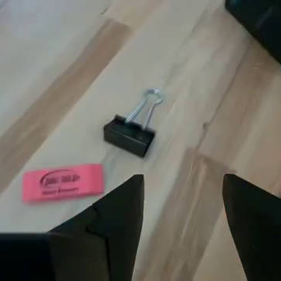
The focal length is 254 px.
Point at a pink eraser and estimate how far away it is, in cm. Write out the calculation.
Location: (63, 182)
Opposite edges: (23, 188), (103, 178)
Size in pixels = sqrt((103 - 23)^2 + (188 - 178)^2) = 81 px
True size: about 5.0 cm
Depth = focal length * true size / size in pixels = 254 * 5.0 / 81 = 15.7 cm
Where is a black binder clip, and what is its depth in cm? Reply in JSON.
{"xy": [131, 134], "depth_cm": 17.5}
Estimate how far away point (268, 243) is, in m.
0.070
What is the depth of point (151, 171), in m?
0.176
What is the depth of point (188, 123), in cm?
19.5
